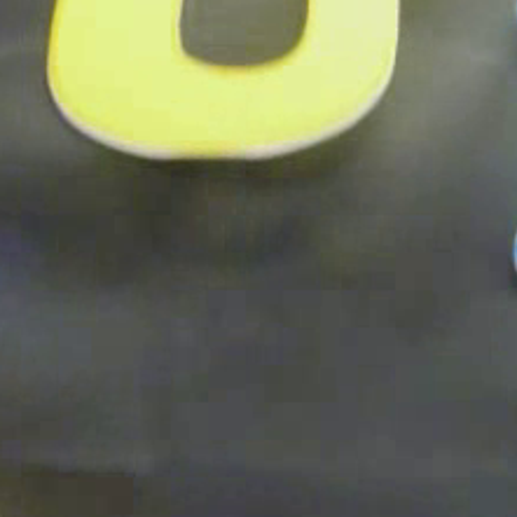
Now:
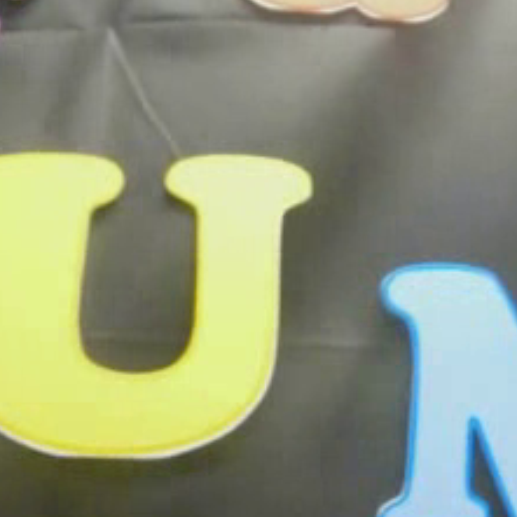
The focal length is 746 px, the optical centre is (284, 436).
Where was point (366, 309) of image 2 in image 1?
[500, 29]
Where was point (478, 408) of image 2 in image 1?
out of view
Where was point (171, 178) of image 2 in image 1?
out of view
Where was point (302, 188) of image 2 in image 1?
out of view
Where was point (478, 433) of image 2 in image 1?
out of view
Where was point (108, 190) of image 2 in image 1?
out of view
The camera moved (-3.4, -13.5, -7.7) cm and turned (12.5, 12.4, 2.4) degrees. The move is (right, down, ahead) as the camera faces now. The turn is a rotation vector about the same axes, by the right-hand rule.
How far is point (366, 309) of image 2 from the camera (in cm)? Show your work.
Same point in image 1: (500, 29)
Lens distortion: too large to triangulate
Estimated depth ~ 71.3 cm
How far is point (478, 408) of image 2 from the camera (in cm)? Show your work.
Same point in image 1: out of view, so can't triangulate
Estimated depth ~ 73.0 cm
